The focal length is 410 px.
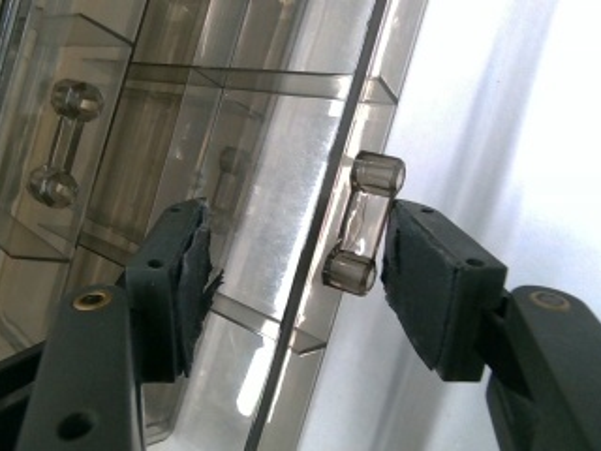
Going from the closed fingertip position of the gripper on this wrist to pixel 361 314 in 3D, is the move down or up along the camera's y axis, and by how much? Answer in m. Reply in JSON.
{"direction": "down", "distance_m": 0.024}

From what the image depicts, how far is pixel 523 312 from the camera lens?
0.069 m

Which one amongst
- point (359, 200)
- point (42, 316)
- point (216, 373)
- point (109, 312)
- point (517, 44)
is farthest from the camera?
point (216, 373)

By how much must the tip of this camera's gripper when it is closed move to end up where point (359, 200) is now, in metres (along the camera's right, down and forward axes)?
(0.012, -0.013, -0.024)

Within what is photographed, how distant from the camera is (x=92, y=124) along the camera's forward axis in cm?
11.3

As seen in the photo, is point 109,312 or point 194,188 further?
point 194,188

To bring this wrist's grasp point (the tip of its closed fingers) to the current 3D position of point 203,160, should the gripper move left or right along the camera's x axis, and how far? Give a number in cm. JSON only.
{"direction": "left", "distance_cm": 3.8}

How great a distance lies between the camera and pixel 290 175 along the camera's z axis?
0.171 metres

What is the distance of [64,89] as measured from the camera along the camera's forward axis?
10.7 cm

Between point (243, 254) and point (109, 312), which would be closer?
point (109, 312)

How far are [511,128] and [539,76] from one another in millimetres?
17

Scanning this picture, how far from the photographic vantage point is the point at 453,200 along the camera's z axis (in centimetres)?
13.7

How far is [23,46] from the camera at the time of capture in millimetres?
99

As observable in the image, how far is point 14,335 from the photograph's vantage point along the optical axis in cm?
10.9

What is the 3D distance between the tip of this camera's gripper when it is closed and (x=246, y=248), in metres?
0.068

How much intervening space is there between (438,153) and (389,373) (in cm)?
7.6

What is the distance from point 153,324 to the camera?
73mm

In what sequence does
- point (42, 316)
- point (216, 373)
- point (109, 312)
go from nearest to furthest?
point (109, 312) → point (42, 316) → point (216, 373)

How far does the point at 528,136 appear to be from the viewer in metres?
0.129

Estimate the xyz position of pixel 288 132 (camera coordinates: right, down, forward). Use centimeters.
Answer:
(-0.6, -4.0, 17.4)

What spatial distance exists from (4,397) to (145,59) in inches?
4.09

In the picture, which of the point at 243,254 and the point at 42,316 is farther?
the point at 243,254

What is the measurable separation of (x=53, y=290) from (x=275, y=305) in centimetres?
8.2

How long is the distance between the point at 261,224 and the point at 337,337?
0.185 ft

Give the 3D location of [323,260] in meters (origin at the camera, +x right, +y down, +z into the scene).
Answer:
(0.005, 0.008, 0.091)

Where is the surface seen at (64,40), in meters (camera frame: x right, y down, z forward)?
(-0.065, -0.051, 0.106)
